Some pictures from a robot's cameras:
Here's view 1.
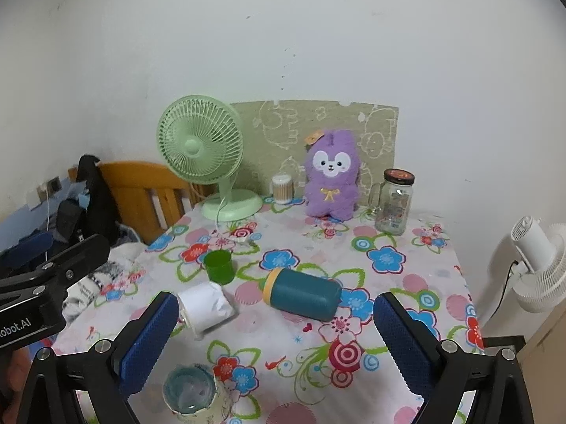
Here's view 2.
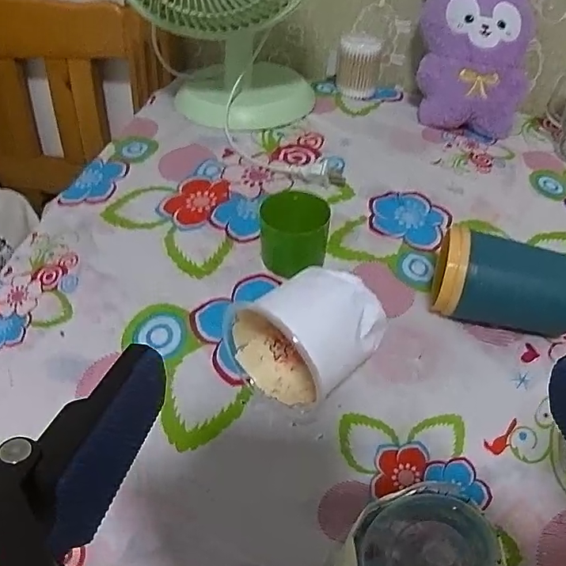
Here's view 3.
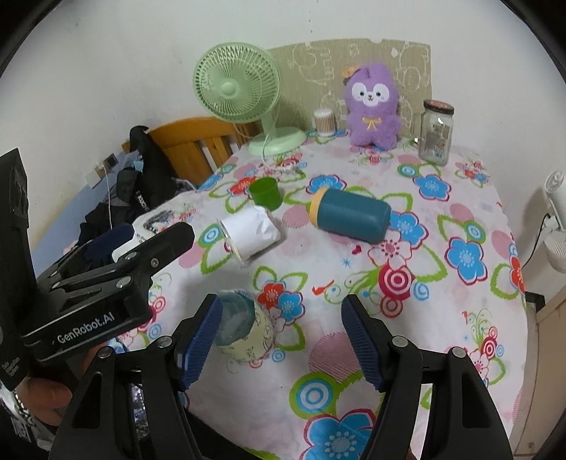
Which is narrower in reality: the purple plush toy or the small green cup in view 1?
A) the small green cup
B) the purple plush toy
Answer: A
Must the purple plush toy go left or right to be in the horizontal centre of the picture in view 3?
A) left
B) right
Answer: A
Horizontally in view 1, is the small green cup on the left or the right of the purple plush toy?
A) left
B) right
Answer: A
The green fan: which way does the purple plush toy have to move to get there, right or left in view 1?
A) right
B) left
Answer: B
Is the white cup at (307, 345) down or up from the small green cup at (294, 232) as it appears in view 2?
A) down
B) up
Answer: A
